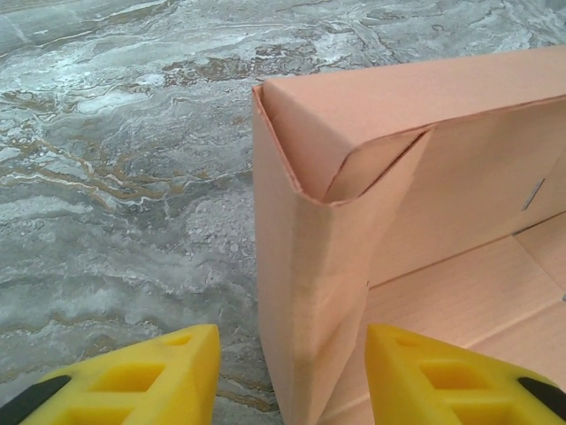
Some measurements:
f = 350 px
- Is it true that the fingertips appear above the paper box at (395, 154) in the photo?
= no
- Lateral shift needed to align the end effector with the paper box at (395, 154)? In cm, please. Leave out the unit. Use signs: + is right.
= 1.8
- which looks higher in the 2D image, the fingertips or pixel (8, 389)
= the fingertips
